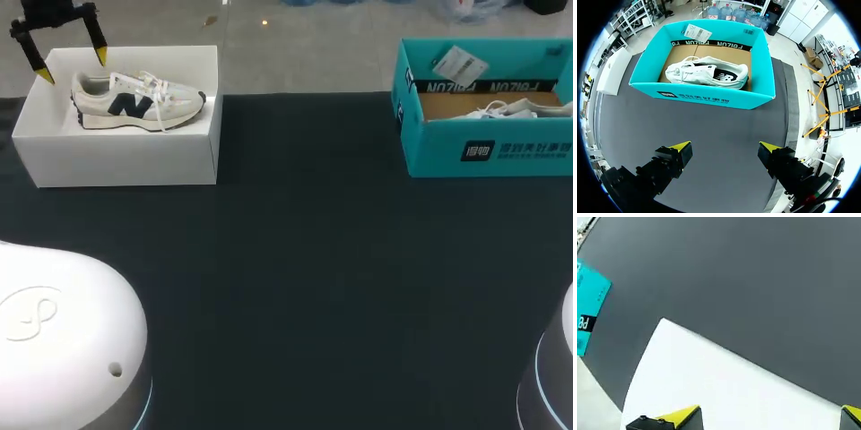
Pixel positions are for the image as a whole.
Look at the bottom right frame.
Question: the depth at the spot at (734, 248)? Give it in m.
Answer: It's 0.458 m away.

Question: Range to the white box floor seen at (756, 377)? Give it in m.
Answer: 0.368 m from the camera.

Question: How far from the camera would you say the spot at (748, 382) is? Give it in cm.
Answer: Approximately 37.1 cm.

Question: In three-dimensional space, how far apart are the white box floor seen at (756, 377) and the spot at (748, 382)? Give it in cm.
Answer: Looks like 1.9 cm.

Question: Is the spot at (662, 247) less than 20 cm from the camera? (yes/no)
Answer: No.

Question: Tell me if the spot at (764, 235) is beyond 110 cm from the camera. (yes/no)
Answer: No.

